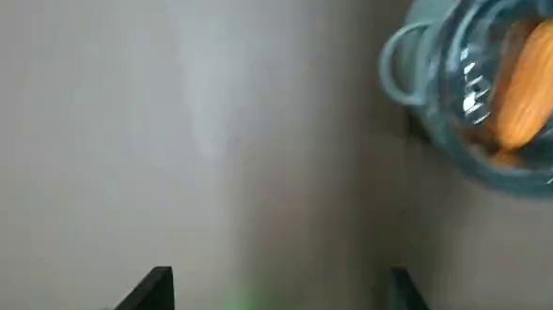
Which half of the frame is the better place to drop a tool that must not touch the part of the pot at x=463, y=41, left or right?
left
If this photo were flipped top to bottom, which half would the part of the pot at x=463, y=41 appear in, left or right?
right
